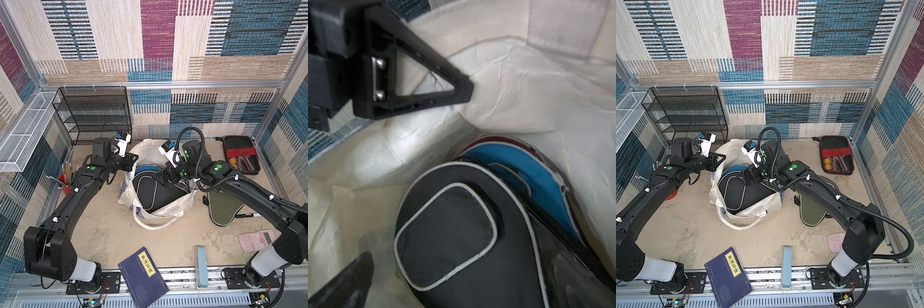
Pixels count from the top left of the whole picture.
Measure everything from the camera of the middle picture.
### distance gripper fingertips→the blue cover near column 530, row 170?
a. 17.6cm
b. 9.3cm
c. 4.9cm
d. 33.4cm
a

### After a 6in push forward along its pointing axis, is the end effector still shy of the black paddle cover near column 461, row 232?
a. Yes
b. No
b

